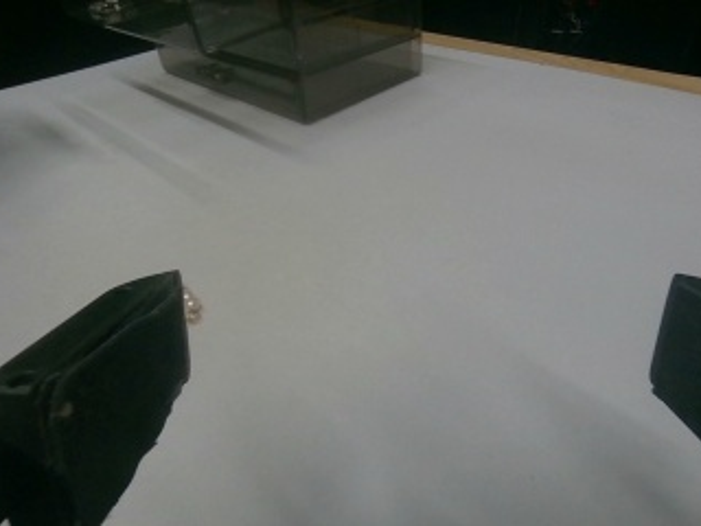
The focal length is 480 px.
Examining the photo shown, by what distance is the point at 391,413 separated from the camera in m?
0.164

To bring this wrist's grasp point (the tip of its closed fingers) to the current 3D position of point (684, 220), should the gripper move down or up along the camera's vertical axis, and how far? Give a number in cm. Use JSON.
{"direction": "up", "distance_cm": 2.8}

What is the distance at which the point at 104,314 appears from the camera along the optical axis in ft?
0.234

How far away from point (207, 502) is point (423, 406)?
75 mm

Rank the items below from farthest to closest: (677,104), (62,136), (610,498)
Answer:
1. (62,136)
2. (677,104)
3. (610,498)

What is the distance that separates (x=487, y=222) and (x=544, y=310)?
0.065m

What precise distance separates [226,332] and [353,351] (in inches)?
2.18

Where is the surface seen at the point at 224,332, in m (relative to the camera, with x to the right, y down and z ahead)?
(-0.052, 0.029, 0.202)

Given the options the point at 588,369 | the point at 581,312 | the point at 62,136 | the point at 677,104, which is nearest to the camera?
the point at 588,369

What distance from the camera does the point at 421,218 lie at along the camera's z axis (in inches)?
9.95

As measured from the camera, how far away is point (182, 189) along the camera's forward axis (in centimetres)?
29.9

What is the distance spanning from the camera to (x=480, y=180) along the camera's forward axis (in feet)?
0.906

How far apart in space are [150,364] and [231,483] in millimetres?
93

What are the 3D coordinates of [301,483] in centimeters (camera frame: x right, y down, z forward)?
(-1.5, 6.8, 14.8)

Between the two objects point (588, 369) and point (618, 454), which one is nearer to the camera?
point (618, 454)

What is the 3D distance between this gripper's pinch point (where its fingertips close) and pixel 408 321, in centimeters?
8.7

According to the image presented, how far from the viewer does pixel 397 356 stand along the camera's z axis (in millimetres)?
183

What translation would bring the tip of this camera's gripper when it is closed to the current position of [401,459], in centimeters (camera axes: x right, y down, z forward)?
(0.3, 5.6, 3.9)

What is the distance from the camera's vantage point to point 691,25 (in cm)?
124.7

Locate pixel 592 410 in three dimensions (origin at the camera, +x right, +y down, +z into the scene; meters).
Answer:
(0.082, 0.050, 0.157)

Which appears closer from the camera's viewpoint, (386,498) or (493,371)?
(386,498)

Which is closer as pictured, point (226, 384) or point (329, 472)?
point (329, 472)

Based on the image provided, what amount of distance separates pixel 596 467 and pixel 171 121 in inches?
14.64

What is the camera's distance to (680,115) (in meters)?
0.322

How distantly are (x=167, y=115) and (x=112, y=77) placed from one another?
0.477ft

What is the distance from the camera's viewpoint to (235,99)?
41.2 cm

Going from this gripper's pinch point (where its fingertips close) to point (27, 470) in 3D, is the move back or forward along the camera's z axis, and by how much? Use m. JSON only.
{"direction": "back", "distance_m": 0.053}
